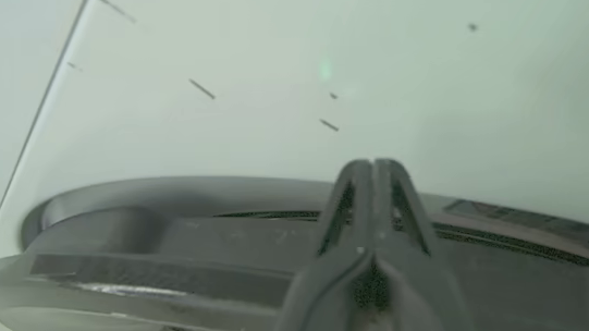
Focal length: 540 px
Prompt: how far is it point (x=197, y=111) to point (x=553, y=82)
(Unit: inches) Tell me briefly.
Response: Roughly 3.9in in a straight line.

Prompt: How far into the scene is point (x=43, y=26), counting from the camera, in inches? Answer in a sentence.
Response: That's 6.0in.

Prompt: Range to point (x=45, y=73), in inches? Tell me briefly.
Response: 6.6in or so.

